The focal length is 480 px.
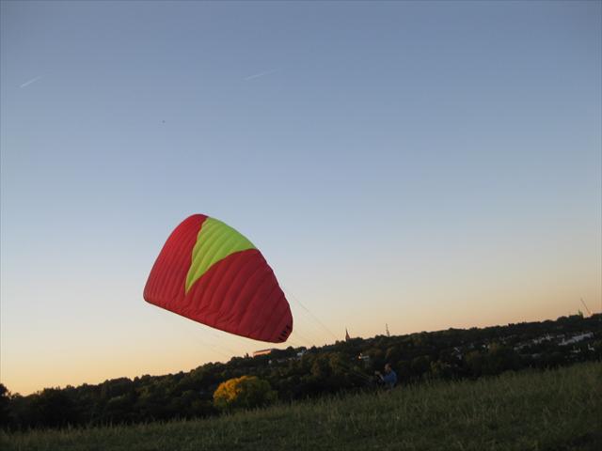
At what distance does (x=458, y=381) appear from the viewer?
46.6 feet

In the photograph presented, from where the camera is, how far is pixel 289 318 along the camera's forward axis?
12.0 m

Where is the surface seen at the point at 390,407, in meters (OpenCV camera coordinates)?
(1.95, 3.96, 10.42)

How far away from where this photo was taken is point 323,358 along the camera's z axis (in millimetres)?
39656

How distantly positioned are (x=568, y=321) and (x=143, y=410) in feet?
203

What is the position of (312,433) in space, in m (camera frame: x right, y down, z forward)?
(0.21, 3.66, 8.42)

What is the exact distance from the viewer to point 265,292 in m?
11.7

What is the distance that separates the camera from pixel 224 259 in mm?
11906

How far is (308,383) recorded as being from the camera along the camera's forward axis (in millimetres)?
31406

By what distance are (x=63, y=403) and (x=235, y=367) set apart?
966 inches

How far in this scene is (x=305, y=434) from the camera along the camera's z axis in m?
8.43

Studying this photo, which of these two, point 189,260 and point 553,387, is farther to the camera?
point 189,260

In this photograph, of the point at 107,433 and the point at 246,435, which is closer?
the point at 246,435

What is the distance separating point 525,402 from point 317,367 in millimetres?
25401

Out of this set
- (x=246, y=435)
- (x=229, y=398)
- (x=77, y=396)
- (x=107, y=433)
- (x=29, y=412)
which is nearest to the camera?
(x=246, y=435)

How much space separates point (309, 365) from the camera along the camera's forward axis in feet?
130

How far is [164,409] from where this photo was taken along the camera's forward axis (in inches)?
1161

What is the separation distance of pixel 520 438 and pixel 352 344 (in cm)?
5123

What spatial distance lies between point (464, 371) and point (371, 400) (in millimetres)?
25668

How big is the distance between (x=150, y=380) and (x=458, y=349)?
34.5m

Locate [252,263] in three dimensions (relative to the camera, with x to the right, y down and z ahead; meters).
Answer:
(-1.21, 0.95, 12.01)

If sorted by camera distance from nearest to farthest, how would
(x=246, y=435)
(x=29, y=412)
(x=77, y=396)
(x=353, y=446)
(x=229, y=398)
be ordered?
(x=353, y=446), (x=246, y=435), (x=29, y=412), (x=229, y=398), (x=77, y=396)

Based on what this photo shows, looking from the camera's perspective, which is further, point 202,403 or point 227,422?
point 202,403
